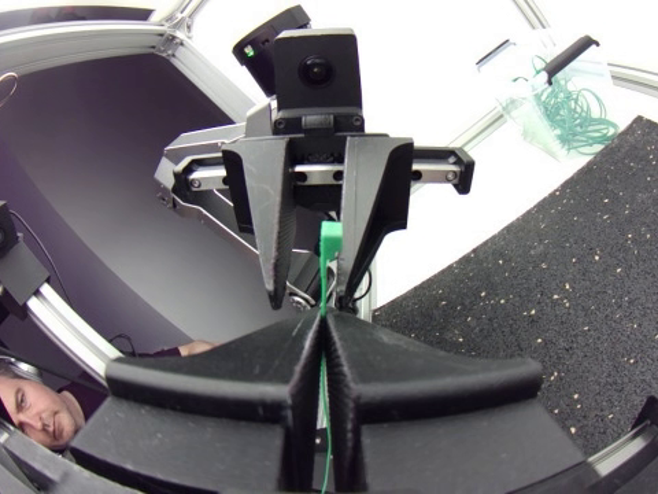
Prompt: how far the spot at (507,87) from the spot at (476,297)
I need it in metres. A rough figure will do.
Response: My estimate is 0.30 m.

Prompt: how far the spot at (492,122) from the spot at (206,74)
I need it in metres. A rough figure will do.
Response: My estimate is 0.73 m.

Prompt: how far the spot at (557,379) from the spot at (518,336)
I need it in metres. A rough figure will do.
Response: My estimate is 0.08 m.

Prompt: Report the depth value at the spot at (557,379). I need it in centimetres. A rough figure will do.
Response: Close to 22 cm.

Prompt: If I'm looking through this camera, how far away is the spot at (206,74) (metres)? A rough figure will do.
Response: Roughly 0.66 m from the viewpoint.

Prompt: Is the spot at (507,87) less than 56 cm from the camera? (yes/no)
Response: yes

